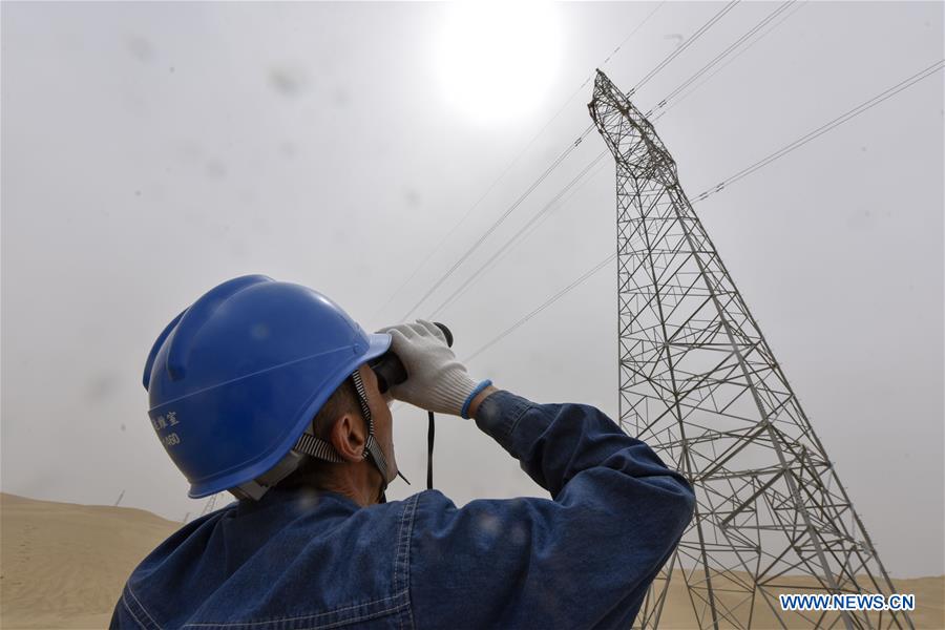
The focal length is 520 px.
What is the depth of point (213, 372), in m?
0.501
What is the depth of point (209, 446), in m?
0.496
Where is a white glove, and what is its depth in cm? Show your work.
Location: (432, 370)
Endpoints: (396, 326), (467, 417)
Size in pixels = sqrt((467 - 396)^2 + (417 - 326)^2) = 115 px
Physical size: about 14.3 cm
Depth = focal length * physical size / size in pixels = 520 * 14.3 / 115 = 64.7 cm
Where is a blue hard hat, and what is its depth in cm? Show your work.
Location: (249, 376)
Endpoints: (165, 447), (333, 302)
Size in pixels = sqrt((333 - 165)^2 + (447 - 302)^2) = 222 px
Physical size: about 21.8 cm
Depth = focal length * physical size / size in pixels = 520 * 21.8 / 222 = 51.1 cm
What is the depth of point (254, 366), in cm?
51.0
